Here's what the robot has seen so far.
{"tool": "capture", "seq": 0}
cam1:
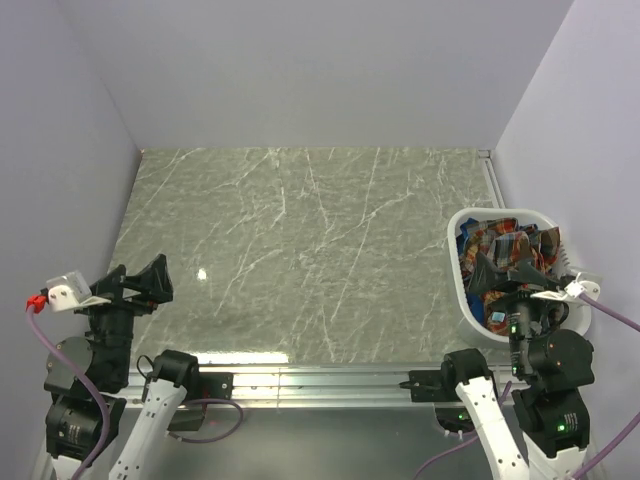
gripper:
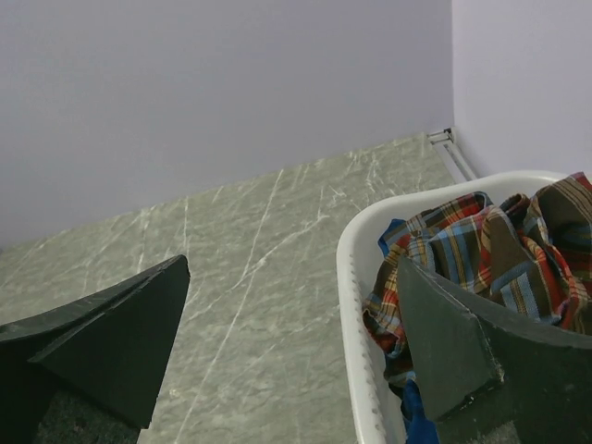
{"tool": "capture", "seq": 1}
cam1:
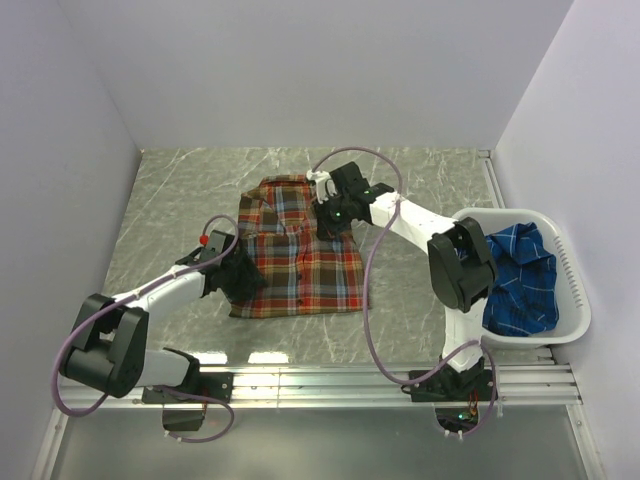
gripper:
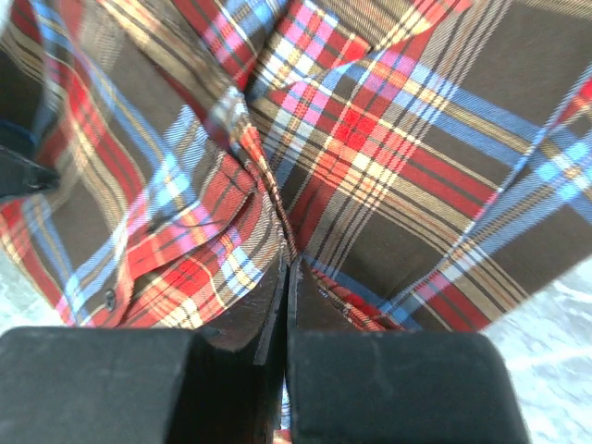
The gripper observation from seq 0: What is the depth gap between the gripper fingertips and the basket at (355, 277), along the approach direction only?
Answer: 12.1 centimetres or so.
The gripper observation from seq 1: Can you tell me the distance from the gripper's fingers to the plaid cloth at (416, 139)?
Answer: Roughly 8.5 centimetres.
